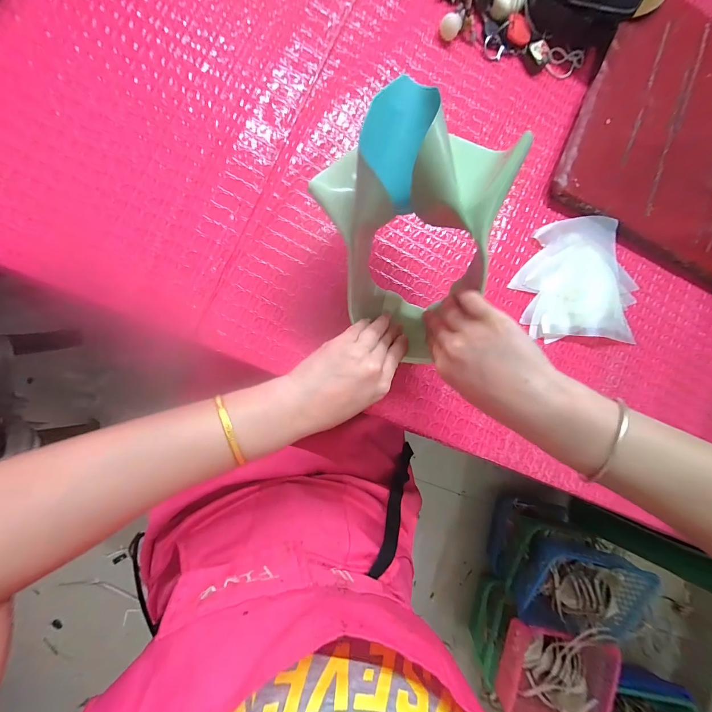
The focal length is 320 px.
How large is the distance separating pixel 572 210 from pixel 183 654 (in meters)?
0.538

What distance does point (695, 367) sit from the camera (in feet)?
1.359

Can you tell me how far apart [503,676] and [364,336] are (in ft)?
4.147

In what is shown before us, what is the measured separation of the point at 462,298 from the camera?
0.235 metres

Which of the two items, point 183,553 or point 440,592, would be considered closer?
point 183,553

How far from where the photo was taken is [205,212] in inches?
12.11

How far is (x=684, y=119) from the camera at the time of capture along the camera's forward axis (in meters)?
0.401

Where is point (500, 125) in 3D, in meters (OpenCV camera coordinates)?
(0.171, -0.272, 0.375)

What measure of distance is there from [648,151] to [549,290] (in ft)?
0.705

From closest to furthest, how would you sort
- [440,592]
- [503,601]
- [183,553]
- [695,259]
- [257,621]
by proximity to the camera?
[257,621] → [183,553] → [695,259] → [503,601] → [440,592]

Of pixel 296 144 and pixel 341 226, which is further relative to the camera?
pixel 296 144

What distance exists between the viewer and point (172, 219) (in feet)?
0.996

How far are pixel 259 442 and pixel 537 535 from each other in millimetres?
1166

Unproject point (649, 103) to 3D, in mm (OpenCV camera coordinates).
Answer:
(359, -309, 389)

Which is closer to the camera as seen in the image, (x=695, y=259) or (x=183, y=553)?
(x=183, y=553)

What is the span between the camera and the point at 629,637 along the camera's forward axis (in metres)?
1.222

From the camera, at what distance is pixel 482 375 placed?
0.222 metres

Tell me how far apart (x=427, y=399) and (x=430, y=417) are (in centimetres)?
2.0

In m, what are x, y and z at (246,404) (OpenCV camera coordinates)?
(-0.077, 0.034, 0.225)

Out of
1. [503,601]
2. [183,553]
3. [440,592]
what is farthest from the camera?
[440,592]

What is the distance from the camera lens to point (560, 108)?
0.392 metres

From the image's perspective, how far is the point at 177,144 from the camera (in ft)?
1.009

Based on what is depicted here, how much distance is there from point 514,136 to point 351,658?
51.9 centimetres
